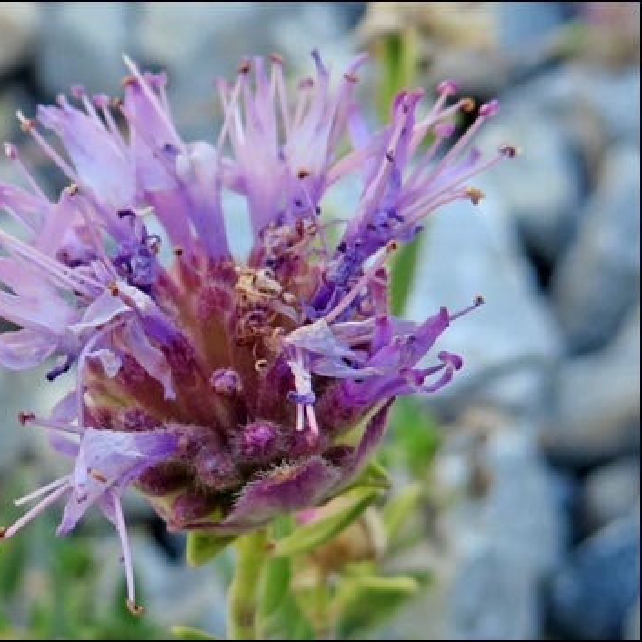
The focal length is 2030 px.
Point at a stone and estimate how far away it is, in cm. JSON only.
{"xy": [504, 315], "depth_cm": 22.5}
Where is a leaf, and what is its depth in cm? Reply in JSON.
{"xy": [326, 524], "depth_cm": 11.4}
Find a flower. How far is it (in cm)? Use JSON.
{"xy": [200, 310], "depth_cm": 11.2}
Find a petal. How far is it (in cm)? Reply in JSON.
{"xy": [111, 466], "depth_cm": 10.2}
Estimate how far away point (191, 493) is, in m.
0.11
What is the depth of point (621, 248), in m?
0.21
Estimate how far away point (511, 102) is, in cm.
25.9
